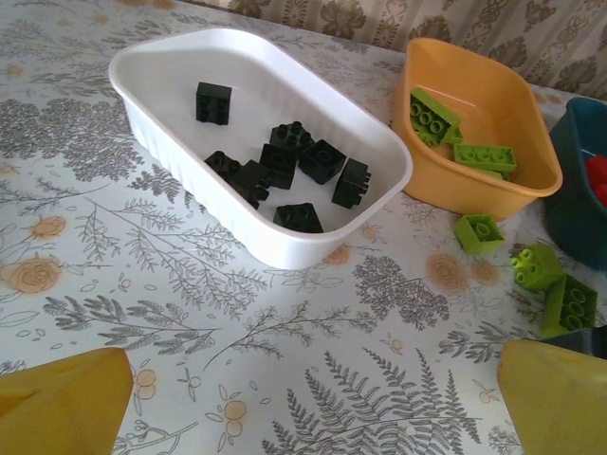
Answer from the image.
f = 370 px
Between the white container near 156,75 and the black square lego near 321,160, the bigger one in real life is the white container.
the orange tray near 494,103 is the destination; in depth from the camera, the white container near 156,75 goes farther
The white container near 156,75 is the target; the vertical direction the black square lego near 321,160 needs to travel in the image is up.
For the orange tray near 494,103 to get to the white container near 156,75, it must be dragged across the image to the left.
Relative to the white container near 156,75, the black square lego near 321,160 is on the right in the image.
